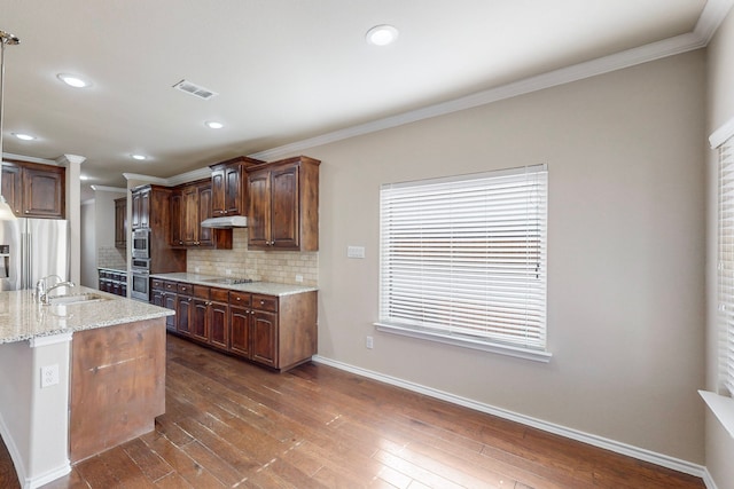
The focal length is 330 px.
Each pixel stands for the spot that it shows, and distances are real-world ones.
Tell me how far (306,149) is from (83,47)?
2252 millimetres

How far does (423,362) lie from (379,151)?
217cm

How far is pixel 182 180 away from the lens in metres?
5.97

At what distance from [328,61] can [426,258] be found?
1.85m

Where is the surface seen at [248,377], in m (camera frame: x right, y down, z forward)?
(-1.25, 1.40, 3.45)

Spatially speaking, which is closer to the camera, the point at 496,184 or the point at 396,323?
the point at 496,184

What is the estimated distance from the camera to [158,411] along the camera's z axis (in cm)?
249

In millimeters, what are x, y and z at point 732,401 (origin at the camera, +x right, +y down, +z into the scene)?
(1898, 816, 1702)

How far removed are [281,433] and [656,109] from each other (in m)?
3.42

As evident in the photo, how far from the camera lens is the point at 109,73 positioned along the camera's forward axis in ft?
8.05

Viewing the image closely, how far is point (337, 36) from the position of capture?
6.63 feet

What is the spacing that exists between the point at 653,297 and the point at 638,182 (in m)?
0.76

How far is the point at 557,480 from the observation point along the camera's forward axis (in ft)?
6.47

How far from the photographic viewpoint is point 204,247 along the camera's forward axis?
5.33 meters

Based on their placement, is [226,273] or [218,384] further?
[226,273]

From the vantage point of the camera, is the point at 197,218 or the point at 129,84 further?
the point at 197,218

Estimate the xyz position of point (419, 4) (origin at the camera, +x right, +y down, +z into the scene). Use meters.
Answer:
(0.28, -1.29, 1.75)

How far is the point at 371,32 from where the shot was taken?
199cm

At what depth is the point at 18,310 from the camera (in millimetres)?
2389

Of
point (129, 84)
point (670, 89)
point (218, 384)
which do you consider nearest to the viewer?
point (670, 89)

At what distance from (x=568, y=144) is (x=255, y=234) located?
3492 millimetres

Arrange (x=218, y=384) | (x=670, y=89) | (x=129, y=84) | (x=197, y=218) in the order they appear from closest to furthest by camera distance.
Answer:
(x=670, y=89)
(x=129, y=84)
(x=218, y=384)
(x=197, y=218)

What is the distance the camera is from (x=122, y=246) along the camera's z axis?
687 cm
